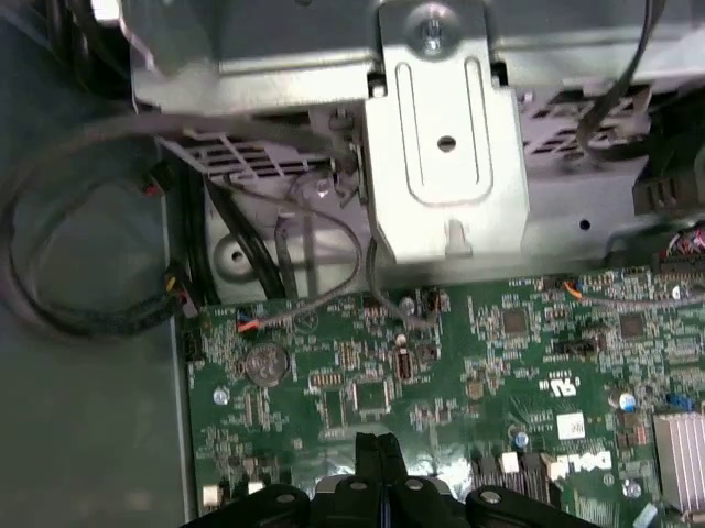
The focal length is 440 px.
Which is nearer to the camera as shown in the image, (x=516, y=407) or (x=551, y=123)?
(x=551, y=123)

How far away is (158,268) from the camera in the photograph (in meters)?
0.198

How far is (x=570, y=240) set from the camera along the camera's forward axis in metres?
0.230

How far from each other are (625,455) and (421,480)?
6.17 inches

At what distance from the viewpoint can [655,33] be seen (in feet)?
0.451

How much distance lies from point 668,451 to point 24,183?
0.272 metres

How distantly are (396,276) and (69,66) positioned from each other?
6.27 inches

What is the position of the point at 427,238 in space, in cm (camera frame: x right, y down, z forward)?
(2.3, -0.9, 13.4)

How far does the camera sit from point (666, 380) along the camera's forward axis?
213 millimetres

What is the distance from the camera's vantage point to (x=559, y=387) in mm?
213

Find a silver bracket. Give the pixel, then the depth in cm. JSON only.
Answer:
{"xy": [441, 144], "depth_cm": 13.6}

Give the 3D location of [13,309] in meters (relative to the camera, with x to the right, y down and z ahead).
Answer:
(-0.085, 0.010, 0.108)

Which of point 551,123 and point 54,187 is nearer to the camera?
point 54,187

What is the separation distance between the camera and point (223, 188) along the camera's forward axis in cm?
23.0

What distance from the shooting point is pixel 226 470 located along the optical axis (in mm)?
210

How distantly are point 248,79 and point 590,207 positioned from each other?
0.614 feet

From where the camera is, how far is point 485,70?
0.136 meters

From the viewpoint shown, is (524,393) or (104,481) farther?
(524,393)
